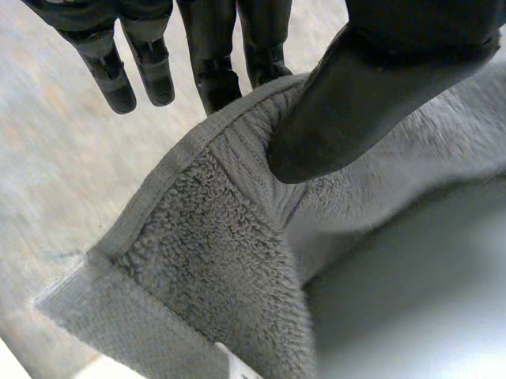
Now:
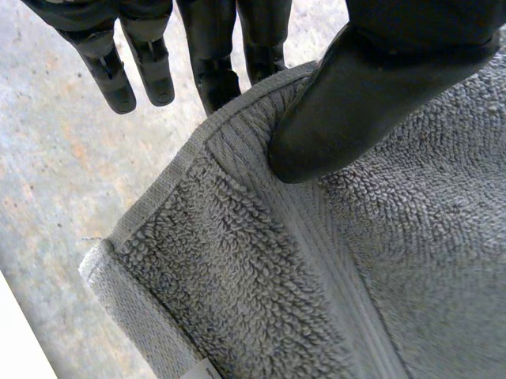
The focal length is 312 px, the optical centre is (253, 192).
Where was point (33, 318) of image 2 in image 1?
out of view
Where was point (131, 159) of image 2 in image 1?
[49, 41]
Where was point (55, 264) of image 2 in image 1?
out of view
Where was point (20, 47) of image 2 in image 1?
out of view
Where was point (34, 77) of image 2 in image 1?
out of view
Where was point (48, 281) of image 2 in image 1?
out of view
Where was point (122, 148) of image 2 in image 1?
[36, 26]
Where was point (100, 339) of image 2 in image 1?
[22, 253]
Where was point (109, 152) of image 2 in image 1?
[17, 29]
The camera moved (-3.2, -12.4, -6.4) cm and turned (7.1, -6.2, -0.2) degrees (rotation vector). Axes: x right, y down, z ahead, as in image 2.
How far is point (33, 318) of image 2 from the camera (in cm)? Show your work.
In image 1: out of view, so can't triangulate
Depth ~ 59.2 cm
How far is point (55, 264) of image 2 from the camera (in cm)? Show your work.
In image 1: out of view, so can't triangulate
Depth ~ 61.0 cm
